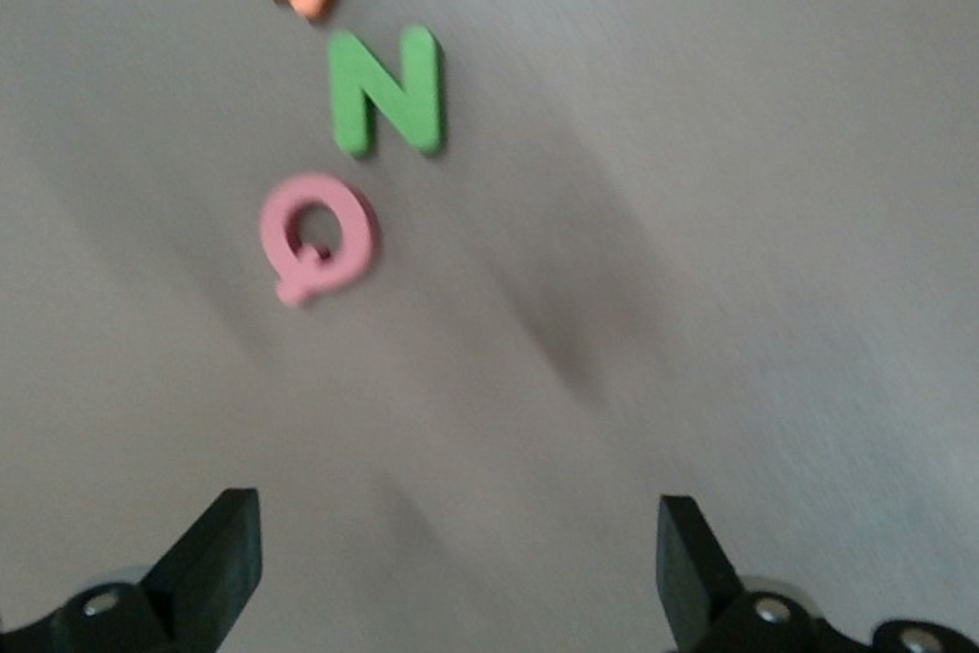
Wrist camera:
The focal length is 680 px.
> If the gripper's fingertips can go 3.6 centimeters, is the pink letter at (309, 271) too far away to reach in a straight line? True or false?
True.
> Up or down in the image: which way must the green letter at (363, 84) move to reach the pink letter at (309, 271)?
Down.
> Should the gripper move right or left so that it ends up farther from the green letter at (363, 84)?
Right.
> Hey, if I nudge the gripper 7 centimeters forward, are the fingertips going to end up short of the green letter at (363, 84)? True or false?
False.
